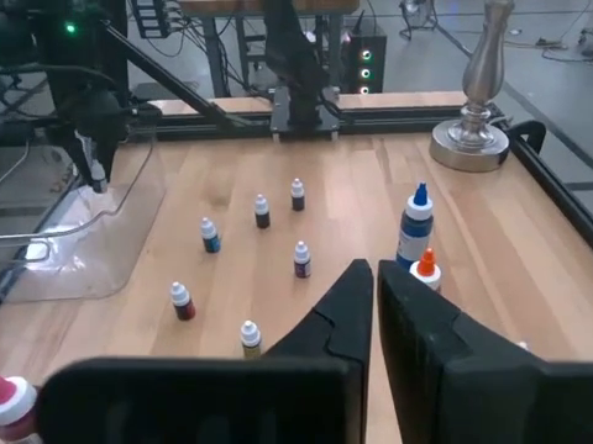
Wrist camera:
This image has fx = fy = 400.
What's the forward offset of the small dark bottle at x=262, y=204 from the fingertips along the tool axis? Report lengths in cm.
40.8 centimetres

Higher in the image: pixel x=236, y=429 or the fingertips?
the fingertips

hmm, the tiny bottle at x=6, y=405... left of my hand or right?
left

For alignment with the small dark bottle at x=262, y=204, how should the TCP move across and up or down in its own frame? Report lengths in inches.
4.2 inches to the left, 4.4 inches down

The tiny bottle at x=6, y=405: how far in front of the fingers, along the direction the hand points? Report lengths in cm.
10.7 centimetres

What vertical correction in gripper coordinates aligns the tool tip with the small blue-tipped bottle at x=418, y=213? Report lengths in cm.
8.9 centimetres down

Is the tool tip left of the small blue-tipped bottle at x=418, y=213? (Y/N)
Y

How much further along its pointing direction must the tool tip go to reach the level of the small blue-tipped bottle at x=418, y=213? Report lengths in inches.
12.2 inches

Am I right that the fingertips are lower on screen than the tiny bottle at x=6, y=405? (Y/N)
N

